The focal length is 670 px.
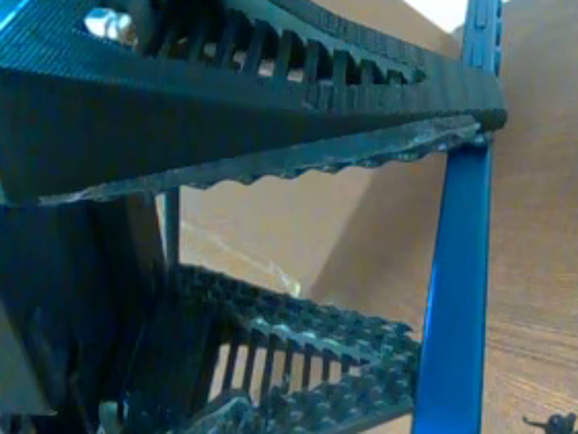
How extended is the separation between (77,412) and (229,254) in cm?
68.2

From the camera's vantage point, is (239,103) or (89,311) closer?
(239,103)

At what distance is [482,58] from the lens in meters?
0.138

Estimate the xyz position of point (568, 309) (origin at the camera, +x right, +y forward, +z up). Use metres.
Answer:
(0.174, 0.396, -0.059)

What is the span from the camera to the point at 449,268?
0.092 m

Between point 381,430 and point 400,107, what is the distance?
1.508 ft

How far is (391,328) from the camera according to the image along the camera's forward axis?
0.577 ft

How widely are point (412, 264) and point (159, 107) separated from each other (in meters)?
0.562

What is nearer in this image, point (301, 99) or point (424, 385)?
point (424, 385)

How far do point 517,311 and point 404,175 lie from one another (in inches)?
14.24

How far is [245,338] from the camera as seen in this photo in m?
0.184

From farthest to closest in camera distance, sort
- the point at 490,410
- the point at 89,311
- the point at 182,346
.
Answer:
the point at 490,410, the point at 182,346, the point at 89,311

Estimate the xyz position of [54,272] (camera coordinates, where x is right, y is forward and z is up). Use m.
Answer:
(-0.039, 0.125, -0.009)

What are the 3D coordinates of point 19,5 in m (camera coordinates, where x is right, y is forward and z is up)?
(-0.034, 0.093, 0.027)

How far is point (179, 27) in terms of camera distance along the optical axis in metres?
0.123

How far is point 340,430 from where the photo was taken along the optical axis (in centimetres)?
15.6

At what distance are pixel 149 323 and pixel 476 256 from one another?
11.0 cm

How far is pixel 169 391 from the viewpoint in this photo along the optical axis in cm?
16.6

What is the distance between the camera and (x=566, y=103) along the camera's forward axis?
20.93 inches

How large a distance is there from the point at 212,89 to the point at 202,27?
0.035 m

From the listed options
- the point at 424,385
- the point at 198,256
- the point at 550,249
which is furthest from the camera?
the point at 198,256

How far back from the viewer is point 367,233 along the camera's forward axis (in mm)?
786
